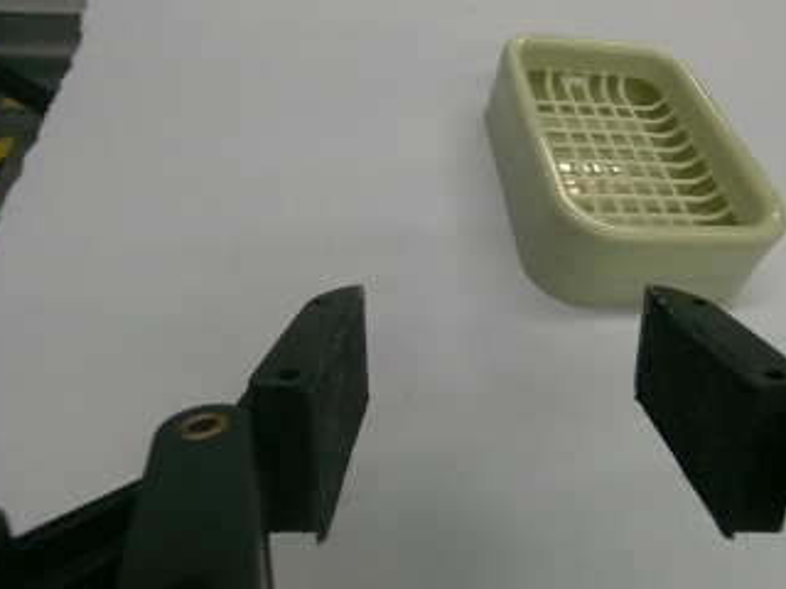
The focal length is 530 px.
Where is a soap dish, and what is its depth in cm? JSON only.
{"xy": [632, 165], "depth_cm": 20.8}
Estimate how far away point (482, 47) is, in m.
0.279
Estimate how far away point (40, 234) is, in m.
0.169
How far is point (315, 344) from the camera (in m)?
0.078
